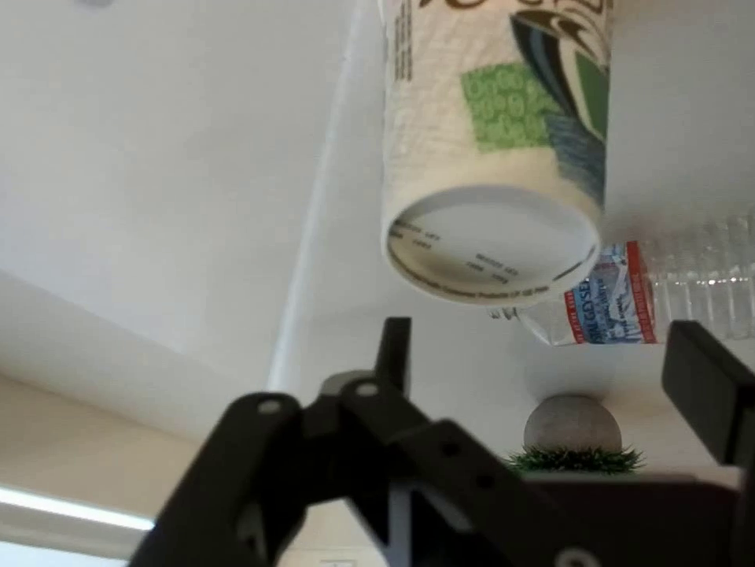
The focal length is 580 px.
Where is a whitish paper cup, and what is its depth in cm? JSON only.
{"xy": [498, 61], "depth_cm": 14.7}
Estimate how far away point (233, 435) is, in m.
0.10
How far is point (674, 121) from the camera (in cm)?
25.9
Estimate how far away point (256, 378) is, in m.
0.58
